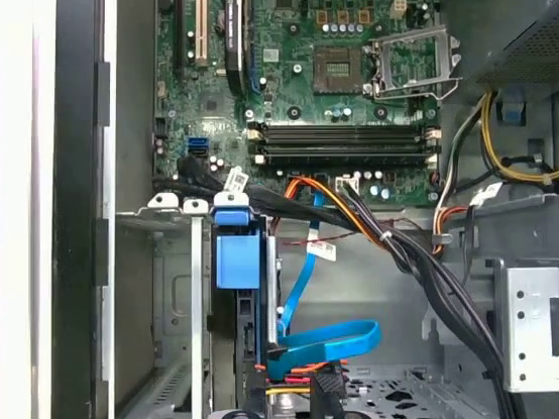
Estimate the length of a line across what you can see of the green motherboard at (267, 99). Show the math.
Physical span ≈ 24.2 cm
Endpoints: (155, 99), (435, 99)
Apparent span = 435 - 155 = 280 px
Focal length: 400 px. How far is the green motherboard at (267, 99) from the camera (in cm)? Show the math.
Distance = focal length * physical span / apparent span = 400 * 24.2 / 280 = 34.6 cm
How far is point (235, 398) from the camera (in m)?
0.200
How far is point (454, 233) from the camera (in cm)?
31.6
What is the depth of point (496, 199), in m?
0.263
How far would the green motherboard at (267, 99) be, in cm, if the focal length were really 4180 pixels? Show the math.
Distance = focal length * physical span / apparent span = 4180 * 24.2 / 280 = 361.3 cm
